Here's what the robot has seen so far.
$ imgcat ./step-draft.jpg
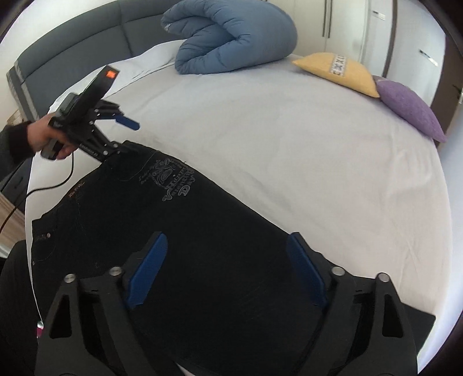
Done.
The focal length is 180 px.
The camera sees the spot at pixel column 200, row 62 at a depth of 25.3 inches.
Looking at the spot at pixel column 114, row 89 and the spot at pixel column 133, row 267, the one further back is the spot at pixel column 114, row 89.
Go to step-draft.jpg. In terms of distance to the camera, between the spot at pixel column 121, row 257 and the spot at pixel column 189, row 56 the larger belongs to the spot at pixel column 189, row 56.
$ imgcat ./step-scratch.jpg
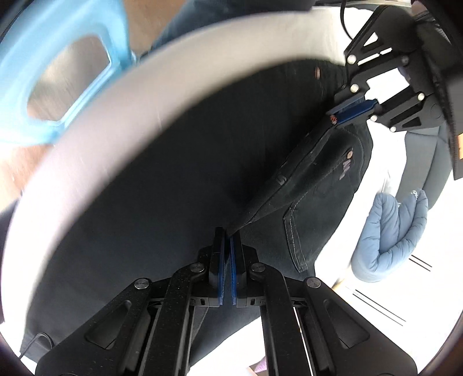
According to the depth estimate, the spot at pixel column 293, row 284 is 2.7 inches from the camera.
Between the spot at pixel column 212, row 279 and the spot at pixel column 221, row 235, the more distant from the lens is the spot at pixel column 221, row 235.
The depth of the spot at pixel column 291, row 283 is 2.7 inches.
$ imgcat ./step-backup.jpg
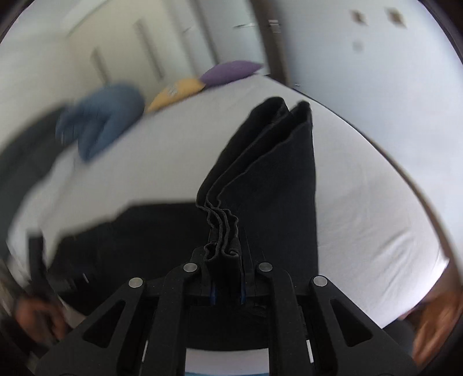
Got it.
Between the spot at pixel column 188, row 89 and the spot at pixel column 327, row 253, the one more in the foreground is the spot at pixel column 327, row 253.
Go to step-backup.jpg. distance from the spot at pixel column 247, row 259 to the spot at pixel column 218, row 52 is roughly 128.3 inches
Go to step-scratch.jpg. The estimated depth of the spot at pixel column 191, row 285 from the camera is 2.6 inches.
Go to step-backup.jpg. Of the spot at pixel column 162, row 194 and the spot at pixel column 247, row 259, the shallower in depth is the spot at pixel column 247, row 259.
